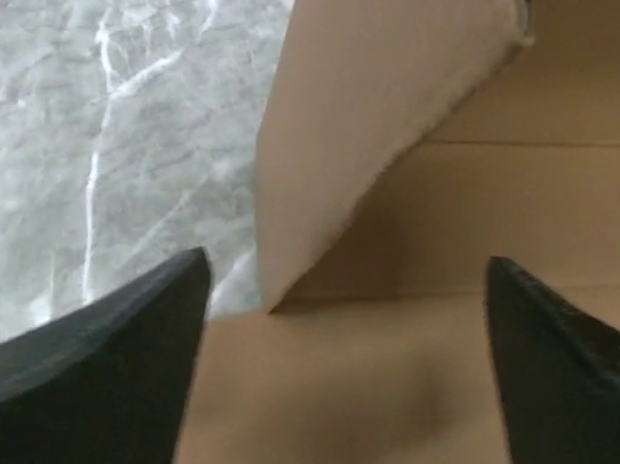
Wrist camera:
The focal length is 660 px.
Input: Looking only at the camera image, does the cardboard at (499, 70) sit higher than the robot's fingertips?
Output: Yes.
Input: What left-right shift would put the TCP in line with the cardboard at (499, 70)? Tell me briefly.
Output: Around 0.018 m right.
